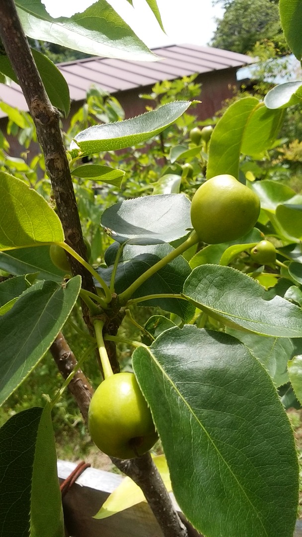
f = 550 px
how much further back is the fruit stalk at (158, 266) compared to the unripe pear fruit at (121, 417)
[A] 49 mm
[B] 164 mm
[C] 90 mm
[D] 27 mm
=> A
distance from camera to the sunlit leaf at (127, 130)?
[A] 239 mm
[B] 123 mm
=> A
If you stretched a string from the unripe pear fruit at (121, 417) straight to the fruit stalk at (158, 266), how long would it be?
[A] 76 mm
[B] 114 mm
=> A
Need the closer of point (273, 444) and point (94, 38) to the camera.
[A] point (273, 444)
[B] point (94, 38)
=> A
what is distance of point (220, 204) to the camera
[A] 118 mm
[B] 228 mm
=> B
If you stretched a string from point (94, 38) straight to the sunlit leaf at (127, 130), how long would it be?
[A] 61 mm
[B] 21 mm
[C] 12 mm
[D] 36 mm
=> A
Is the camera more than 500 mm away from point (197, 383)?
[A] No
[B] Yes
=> A
